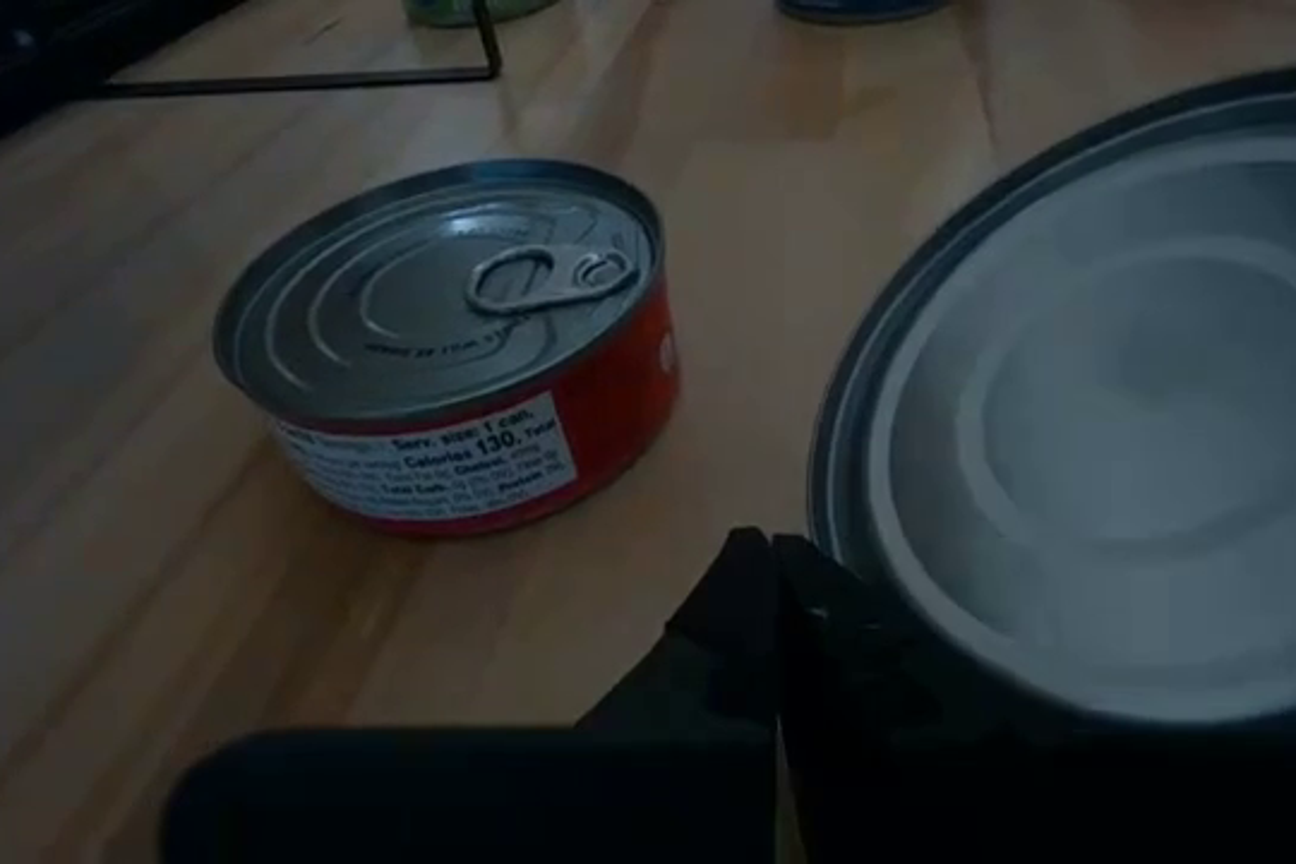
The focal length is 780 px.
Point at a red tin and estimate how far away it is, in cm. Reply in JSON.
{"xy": [459, 337], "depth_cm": 13.9}
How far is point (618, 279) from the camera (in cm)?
14.3
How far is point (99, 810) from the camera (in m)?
0.11
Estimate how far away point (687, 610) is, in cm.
8.0
